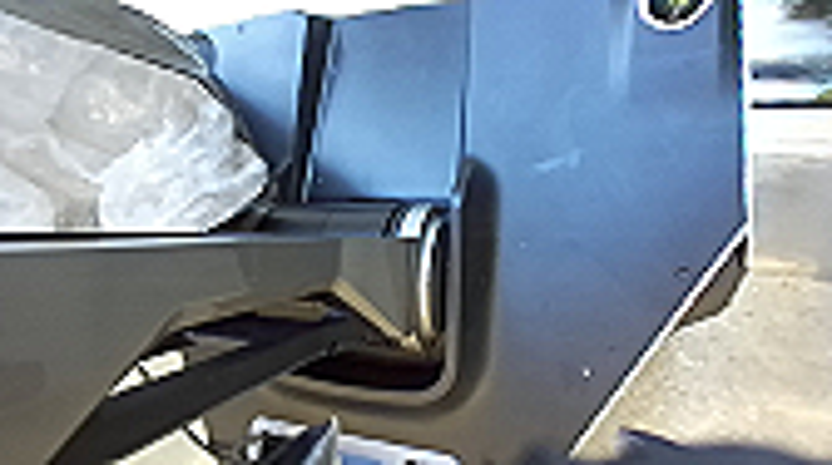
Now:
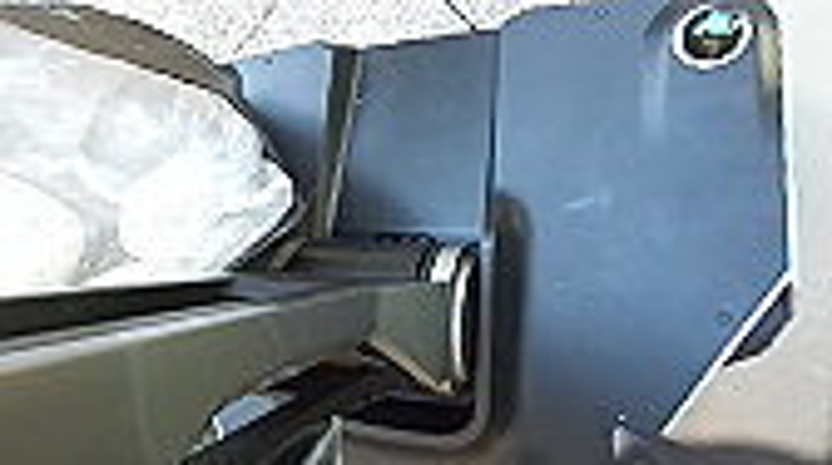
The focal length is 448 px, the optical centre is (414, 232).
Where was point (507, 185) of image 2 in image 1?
[477, 149]
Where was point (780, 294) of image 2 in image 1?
[735, 250]
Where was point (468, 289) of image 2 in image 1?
[435, 247]
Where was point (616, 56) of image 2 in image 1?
[583, 20]
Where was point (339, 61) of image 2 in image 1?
[314, 31]
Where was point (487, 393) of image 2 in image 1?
[457, 349]
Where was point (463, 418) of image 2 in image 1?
[431, 374]
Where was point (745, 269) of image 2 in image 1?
[703, 226]
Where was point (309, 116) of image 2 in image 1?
[283, 86]
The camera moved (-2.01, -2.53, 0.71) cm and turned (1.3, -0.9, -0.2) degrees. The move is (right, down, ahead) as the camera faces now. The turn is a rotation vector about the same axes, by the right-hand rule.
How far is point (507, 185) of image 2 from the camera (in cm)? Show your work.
Match in image 1: (477, 149)
Lens distortion: small
Without the rotation = (477, 149) rotated by (-1.3, 0.9, 0.2) degrees = (484, 160)
Shift in y = 160 - 185 = -25 px
Pixels from centre = 160 - 232 = -72 px
Depth = (focal length * move down - pixels from centre * move ahead) / shift = (448 * (-2.53) - (-72) * 0.71) / (-25) = (-1133.44 - (-51.12)) / (-25) = -1082.32 / (-25) = 43.3 cm
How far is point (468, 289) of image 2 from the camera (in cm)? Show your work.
Match in image 1: (435, 247)
Lens distortion: small
Without the rotation = (435, 247) rotated by (-1.3, 0.9, 0.2) degrees = (442, 257)
Shift in y = 257 - 289 = -32 px
Pixels from centre = 257 - 232 = 25 px
Depth = (focal length * move down - pixels from centre * move ahead) / shift = (448 * (-2.53) - 25 * 0.71) / (-32) = (-1133.44 - 17.75) / (-32) = -1151.19 / (-32) = 36.0 cm
